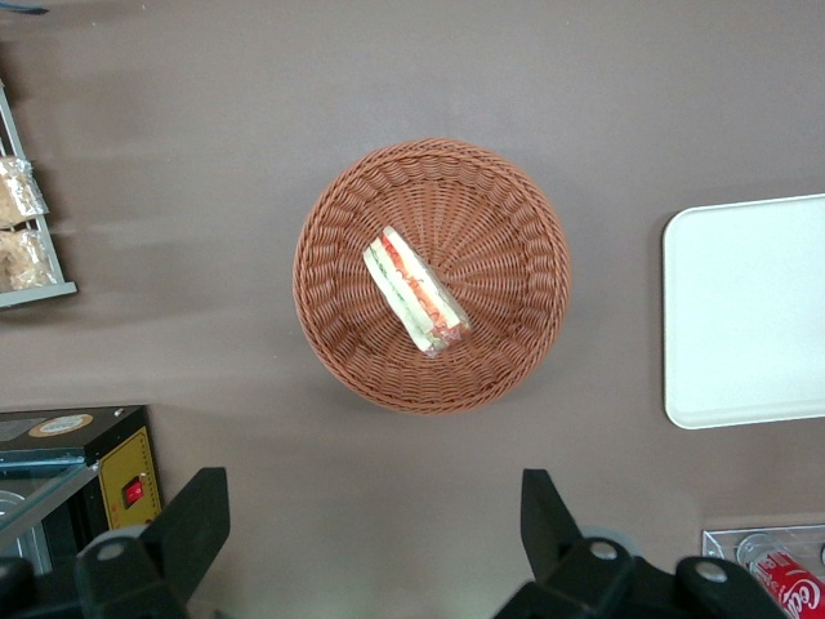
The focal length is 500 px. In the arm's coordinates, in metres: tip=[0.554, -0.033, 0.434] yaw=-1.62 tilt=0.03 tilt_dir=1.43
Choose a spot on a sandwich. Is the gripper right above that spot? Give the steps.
Sandwich: pixel (417, 294)
Going straight down, the gripper lands at: (411, 315)
Offset right in the image ≈ 0.006 m
Offset up in the image ≈ 0.019 m
Image right, in the arm's axes = (cos(yaw), sin(yaw)) = (cos(-1.62), sin(-1.62)) = (-0.049, -0.999)
Image up, in the arm's axes = (-sin(yaw), cos(yaw)) = (0.999, -0.049)
Move = offset right × image right + offset up × image up = 0.006 × (-0.049, -0.999) + 0.019 × (0.999, -0.049) = (0.019, -0.007) m
Target = tip + move = (0.554, -0.033) + (0.019, -0.007) = (0.573, -0.040) m
Length of the move = √(0.019² + (-0.007)²) = 0.02025 m
Lined up (within 0.02 m)? 0.02025 ≥ 0.02, so no
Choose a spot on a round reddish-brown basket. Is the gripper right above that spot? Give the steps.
Round reddish-brown basket: pixel (517, 208)
Going straight down, the gripper lands at: (411, 315)
Offset right in the image ≈ 0.113 m
Offset up in the image ≈ 0.104 m
Image right, in the arm's axes = (cos(yaw), sin(yaw)) = (cos(-1.62), sin(-1.62)) = (-0.049, -0.999)
Image up, in the arm's axes = (-sin(yaw), cos(yaw)) = (0.999, -0.049)
Move = offset right × image right + offset up × image up = 0.113 × (-0.049, -0.999) + 0.104 × (0.999, -0.049) = (0.098, -0.118) m
Target = tip + move = (0.554, -0.033) + (0.098, -0.118) = (0.652, -0.151) m
Length of the move = √(0.098² + (-0.118)²) = 0.153 m
Lined up (within 0.02 m)? 0.153 ≥ 0.02, so no
